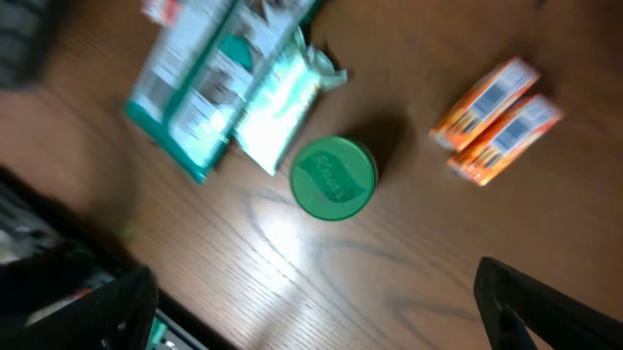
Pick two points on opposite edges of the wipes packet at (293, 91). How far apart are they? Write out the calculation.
Physical span ≈ 12.5 cm
Edge pixels: (246, 152), (322, 54)
Apparent span = √((322 - 246)² + (152 - 54)²) = 124 px
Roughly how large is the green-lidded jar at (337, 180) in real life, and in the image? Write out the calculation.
Physical span ≈ 6.3 cm
Edge pixels: (293, 165), (373, 192)
Apparent span = √((373 - 293)² + (192 - 165)²) = 84 px
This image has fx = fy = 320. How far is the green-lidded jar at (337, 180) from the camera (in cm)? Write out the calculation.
Distance from the camera = focal length × physical span / apparent span = 320 × 6.3 / 84 = 24.0 cm
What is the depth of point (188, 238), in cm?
37.4
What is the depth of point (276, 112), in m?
0.305
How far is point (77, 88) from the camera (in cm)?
40.0
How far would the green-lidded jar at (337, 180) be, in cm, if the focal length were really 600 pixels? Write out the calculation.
Distance from the camera = focal length × physical span / apparent span = 600 × 6.3 / 84 = 45.0 cm
